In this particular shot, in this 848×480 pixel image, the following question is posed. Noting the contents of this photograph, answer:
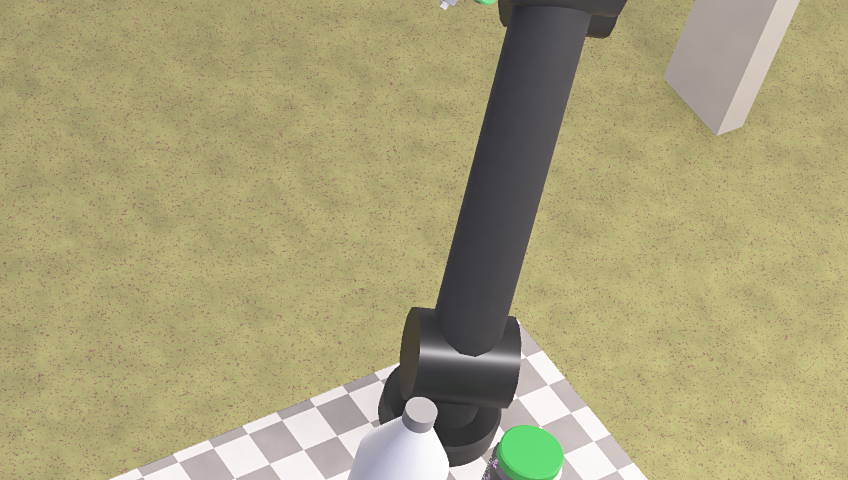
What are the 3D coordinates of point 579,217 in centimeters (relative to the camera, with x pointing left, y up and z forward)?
(-26.5, 3.8, 417.7)

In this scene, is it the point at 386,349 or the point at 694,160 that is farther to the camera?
the point at 694,160

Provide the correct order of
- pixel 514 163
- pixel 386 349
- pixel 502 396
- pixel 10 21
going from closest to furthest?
pixel 514 163
pixel 502 396
pixel 386 349
pixel 10 21

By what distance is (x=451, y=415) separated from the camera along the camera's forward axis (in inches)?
101.23

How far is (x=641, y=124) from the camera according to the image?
14.326 ft

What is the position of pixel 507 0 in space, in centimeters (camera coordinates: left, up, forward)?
(-7.8, 22.3, 228.0)

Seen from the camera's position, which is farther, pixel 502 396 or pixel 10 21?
pixel 10 21

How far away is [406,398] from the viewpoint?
2.543 metres

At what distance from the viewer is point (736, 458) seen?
3.897 metres

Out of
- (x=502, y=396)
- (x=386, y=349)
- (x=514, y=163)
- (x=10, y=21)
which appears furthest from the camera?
(x=10, y=21)

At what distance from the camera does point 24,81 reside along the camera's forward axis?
4.096 meters

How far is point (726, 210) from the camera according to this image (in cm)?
426.9

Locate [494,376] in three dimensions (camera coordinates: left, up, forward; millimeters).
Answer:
(-72, -140, 2521)

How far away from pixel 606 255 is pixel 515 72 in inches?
71.70

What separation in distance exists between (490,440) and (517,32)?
501mm

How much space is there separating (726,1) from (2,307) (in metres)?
1.369

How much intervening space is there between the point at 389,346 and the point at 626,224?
1.766ft

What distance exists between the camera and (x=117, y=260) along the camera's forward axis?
3881 mm

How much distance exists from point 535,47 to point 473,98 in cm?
200.4

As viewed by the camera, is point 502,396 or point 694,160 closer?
point 502,396

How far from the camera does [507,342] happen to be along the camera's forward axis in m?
2.526

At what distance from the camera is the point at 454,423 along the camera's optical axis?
2585 millimetres

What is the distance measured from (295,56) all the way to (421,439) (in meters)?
2.109
